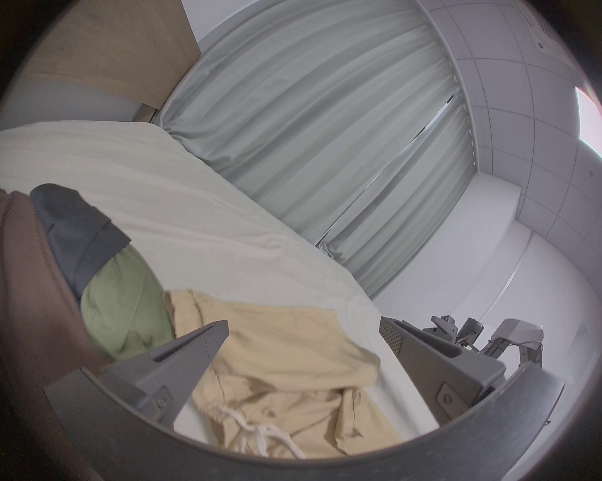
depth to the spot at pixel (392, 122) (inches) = 39
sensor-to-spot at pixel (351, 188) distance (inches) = 47
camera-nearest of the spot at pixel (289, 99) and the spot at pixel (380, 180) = spot at pixel (289, 99)
